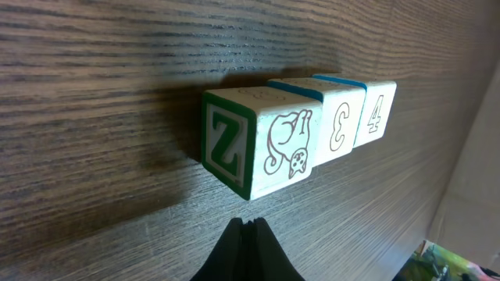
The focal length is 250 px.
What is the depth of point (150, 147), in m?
0.084
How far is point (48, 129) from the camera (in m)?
0.065
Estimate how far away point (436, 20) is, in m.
0.207
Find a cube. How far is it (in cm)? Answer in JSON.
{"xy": [261, 119], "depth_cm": 6.9}
